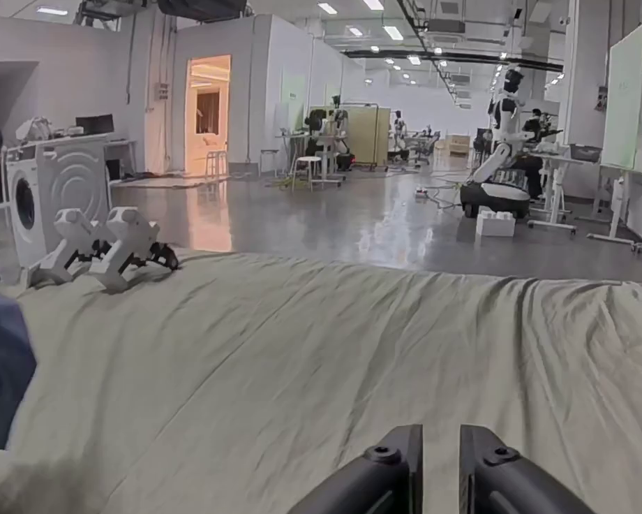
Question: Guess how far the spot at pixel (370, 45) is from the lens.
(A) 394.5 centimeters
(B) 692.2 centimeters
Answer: (B)

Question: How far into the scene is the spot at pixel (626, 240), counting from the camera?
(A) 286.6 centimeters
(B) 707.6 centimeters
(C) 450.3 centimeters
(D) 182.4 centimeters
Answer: (A)

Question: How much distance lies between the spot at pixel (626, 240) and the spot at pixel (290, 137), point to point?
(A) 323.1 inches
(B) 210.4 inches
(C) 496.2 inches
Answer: (B)

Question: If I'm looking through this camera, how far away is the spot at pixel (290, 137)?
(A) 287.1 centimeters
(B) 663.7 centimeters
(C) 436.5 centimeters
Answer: (B)

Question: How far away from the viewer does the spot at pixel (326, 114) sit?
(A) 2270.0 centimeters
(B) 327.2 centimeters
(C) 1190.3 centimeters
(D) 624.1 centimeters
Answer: (D)

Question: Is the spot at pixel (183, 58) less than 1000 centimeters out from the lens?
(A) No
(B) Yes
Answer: (B)

